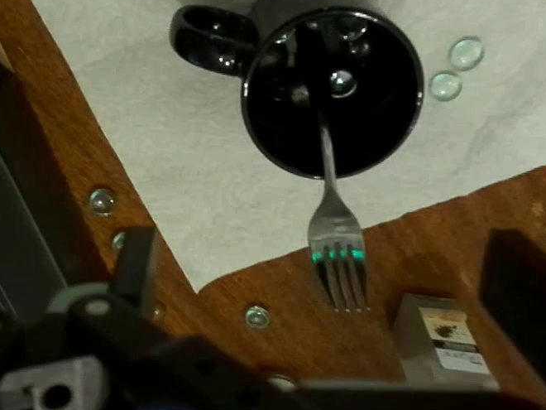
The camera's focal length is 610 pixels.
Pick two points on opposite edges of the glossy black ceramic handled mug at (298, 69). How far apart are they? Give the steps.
Real size ≈ 7.2 cm
Edges: (244, 117), (371, 7)
Apparent size = √((371 − 244)² + (117 − 7)²) = 168 px
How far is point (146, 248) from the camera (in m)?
0.140
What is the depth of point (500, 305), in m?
0.151
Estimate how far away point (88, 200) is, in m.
0.410
